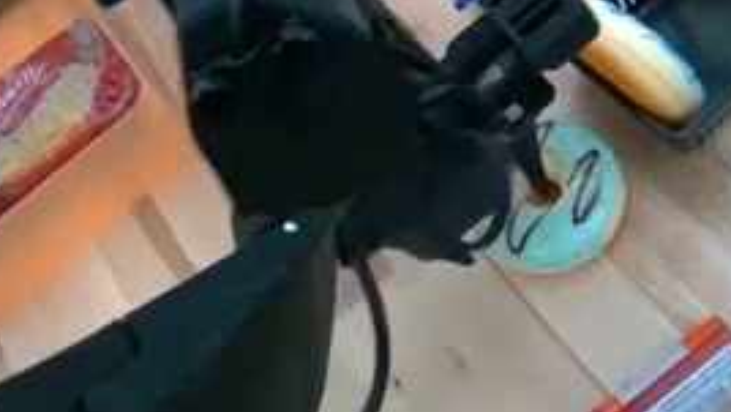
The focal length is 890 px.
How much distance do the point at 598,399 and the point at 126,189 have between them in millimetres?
314

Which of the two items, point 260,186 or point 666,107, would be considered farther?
point 666,107

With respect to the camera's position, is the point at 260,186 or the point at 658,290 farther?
the point at 658,290

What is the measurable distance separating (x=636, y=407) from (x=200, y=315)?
32.7 centimetres

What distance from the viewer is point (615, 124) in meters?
0.467

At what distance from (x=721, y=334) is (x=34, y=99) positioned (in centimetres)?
47.1

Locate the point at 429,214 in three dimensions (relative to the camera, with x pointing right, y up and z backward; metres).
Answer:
(0.023, -0.002, -0.311)

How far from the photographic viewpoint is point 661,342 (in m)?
0.414

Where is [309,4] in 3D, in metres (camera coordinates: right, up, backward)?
(-0.014, 0.054, -0.236)

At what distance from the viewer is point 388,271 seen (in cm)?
48.7

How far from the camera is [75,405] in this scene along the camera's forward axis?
2.63 inches

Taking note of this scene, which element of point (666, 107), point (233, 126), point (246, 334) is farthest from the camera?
point (666, 107)

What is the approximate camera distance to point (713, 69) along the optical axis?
0.452 m

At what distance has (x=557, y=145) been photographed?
1.453 feet

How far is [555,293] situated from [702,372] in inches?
3.72

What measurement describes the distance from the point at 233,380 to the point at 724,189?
1.310 ft

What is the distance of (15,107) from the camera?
629 millimetres

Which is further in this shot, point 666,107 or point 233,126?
point 666,107

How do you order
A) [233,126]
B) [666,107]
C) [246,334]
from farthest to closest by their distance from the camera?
[666,107] → [233,126] → [246,334]

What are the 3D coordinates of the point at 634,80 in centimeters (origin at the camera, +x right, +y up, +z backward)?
(12.6, 5.8, -39.8)

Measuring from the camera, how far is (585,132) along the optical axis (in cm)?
44.2

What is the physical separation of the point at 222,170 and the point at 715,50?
0.314 m

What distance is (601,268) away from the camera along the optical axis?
0.439 metres
